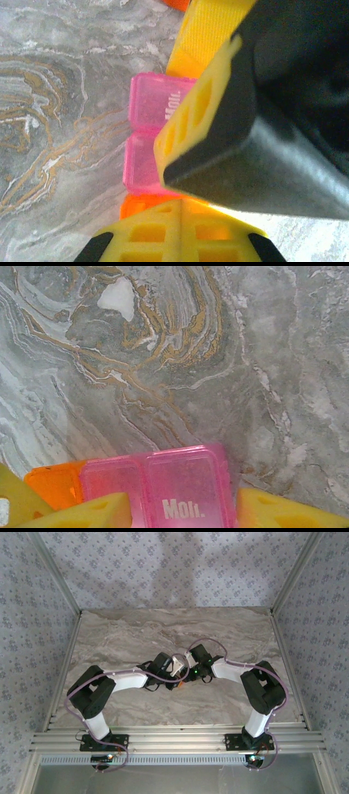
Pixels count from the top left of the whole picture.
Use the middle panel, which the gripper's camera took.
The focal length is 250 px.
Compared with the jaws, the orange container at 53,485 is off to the left.
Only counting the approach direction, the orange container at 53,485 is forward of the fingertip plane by 1 centimeter.
